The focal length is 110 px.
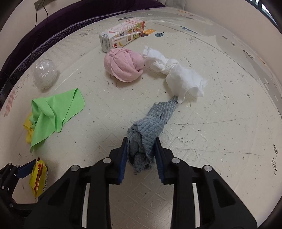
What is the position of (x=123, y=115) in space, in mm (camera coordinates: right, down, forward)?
(-25, 3, 154)

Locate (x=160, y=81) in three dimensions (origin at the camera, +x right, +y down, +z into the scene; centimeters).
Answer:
(3.3, -5.6, 18.0)

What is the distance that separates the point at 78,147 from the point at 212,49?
1.294 feet

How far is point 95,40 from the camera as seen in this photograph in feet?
0.830

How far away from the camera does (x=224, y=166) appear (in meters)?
0.113

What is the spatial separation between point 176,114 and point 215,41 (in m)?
0.392

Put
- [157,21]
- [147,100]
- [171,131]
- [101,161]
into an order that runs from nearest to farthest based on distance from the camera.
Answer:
[101,161] < [171,131] < [147,100] < [157,21]

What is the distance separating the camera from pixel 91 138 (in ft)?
0.456

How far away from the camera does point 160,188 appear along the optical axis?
0.361ft

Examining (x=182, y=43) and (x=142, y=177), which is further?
(x=182, y=43)

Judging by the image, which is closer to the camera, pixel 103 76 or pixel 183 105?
pixel 183 105

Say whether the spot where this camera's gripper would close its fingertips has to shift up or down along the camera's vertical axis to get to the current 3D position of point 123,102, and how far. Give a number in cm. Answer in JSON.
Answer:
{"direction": "up", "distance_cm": 5.3}

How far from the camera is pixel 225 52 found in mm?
237

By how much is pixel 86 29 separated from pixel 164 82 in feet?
1.545

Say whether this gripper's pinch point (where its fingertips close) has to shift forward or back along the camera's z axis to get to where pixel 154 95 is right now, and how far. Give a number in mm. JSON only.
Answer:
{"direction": "forward", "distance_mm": 38}

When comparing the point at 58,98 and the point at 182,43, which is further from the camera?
the point at 182,43

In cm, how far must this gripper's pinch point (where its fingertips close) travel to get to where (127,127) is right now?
3.1

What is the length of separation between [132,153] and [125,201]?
2.78 inches

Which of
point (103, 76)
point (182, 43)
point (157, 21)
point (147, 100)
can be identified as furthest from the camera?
point (157, 21)

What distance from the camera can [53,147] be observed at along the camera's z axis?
0.129m

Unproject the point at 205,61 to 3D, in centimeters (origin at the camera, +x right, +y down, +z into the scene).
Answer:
(15.2, -12.4, 20.2)

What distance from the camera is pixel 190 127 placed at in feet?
0.470

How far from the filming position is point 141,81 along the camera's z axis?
17.9cm

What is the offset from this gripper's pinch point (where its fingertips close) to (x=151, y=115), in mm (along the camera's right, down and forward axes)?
(13, -34, 7)

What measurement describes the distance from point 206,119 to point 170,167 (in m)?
0.113

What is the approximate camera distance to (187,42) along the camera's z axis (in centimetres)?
23.2

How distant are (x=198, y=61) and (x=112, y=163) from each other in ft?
0.821
